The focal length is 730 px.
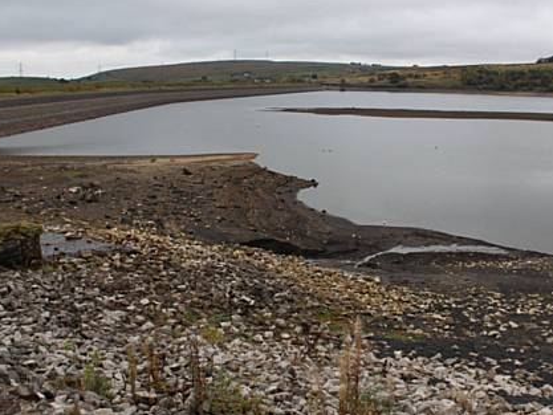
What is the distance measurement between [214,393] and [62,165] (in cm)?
2689

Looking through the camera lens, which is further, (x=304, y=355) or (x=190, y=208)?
(x=190, y=208)

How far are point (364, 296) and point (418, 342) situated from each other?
298cm

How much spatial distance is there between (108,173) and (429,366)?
21886 mm

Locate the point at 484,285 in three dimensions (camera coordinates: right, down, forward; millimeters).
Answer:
(4879, 1835, 16758)

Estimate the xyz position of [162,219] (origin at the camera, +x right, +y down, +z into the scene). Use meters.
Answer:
(-3.44, 0.36, 22.20)

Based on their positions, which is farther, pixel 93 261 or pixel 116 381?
pixel 93 261

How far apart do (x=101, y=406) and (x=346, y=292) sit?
8064 millimetres

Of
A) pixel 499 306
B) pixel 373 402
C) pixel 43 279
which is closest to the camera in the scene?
pixel 373 402

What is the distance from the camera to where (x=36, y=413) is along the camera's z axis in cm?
693

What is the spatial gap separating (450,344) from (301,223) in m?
13.7

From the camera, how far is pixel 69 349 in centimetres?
933

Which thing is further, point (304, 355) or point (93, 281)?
point (93, 281)

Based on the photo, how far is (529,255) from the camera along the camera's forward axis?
72.5ft

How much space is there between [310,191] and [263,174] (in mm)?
2553

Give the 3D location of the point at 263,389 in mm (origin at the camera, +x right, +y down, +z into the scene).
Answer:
(-153, 2129, 8508)

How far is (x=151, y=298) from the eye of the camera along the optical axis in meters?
12.2

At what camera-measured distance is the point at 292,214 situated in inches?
1047

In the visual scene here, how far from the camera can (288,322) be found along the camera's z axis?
12136 mm

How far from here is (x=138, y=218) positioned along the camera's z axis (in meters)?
21.8

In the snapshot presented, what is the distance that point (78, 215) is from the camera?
68.9 ft

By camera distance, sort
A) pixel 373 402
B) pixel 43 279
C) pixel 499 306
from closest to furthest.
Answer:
pixel 373 402 → pixel 43 279 → pixel 499 306

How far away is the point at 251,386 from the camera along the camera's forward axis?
337 inches
